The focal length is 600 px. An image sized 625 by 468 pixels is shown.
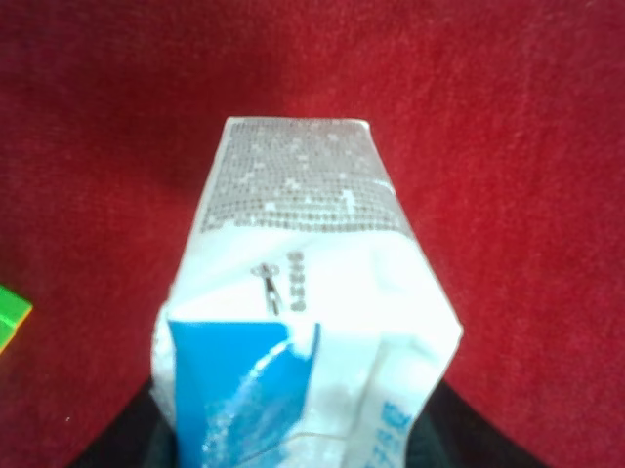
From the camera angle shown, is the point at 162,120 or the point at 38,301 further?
the point at 38,301

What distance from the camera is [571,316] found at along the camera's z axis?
0.899ft

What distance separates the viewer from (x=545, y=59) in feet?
0.760

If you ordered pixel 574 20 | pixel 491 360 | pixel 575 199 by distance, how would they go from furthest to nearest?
1. pixel 491 360
2. pixel 575 199
3. pixel 574 20

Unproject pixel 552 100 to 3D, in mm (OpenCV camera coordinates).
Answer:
(92, -57, 237)

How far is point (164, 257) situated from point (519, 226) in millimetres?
152

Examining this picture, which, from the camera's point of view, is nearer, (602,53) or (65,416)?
(602,53)

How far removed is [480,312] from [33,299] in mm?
196

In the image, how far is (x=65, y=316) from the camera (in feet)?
0.867

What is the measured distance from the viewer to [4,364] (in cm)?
27.2

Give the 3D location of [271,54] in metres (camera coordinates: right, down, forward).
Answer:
(-0.018, -0.073, 0.227)

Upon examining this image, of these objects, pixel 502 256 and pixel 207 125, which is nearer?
pixel 207 125

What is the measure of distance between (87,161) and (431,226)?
0.468 feet

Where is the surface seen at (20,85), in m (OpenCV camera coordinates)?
(-0.112, -0.061, 0.228)

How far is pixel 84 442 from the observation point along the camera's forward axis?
0.289 meters

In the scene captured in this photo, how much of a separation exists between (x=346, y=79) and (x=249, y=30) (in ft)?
0.132

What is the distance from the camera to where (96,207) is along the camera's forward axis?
0.247 metres

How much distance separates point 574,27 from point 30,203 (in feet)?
0.732

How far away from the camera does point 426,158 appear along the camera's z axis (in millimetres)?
244

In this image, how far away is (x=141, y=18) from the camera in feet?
0.723

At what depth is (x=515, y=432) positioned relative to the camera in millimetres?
297

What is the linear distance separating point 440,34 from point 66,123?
0.147 m

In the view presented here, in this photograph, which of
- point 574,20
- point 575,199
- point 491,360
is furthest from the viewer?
point 491,360
